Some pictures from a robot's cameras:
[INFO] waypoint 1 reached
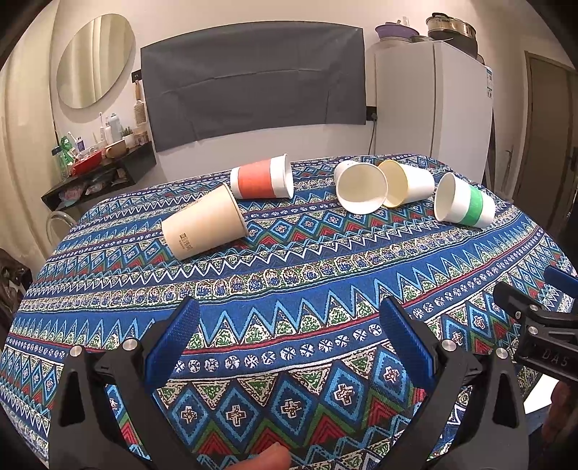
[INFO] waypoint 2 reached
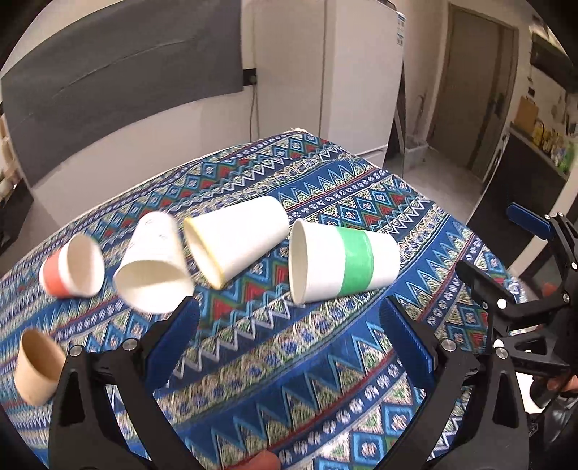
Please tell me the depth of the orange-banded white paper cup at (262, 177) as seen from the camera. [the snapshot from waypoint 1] About 12.5 inches.
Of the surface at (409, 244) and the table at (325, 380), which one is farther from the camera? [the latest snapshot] The surface at (409, 244).
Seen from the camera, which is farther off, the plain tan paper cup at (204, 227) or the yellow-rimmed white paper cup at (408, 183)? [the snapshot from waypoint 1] The yellow-rimmed white paper cup.
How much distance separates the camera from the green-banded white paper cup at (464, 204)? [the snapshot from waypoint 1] About 9.1 inches.
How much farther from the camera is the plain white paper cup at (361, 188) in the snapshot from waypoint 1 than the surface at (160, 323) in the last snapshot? 8.4 inches.
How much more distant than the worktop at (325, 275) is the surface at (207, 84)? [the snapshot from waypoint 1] About 24.3 inches.
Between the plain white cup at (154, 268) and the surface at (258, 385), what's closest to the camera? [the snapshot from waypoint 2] The surface at (258, 385).
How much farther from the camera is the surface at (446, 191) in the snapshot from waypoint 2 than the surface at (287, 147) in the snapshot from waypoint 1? 22.6 inches.
